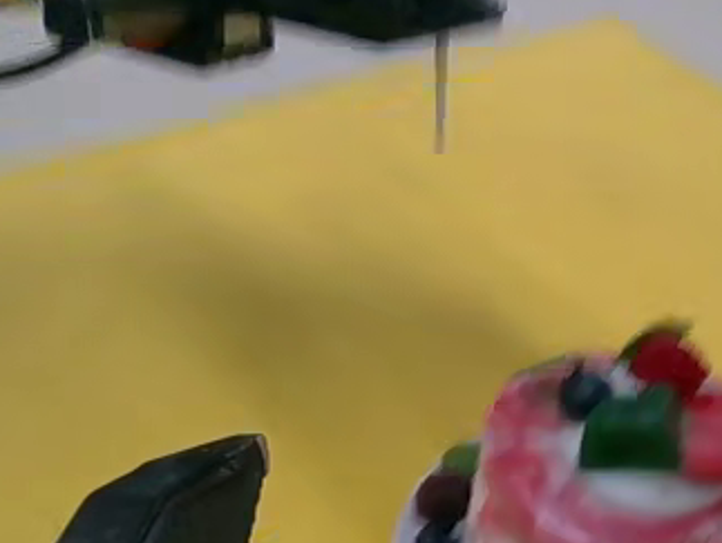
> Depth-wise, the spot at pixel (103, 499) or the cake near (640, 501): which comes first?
The spot at pixel (103, 499).
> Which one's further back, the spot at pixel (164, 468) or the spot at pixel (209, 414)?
The spot at pixel (209, 414).
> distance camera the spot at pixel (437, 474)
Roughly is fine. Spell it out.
Two hundred sixty-eight millimetres.
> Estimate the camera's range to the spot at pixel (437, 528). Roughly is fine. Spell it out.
Two hundred fifty-four millimetres.
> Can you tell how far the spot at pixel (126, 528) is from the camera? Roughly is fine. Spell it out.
Seventy-four millimetres.
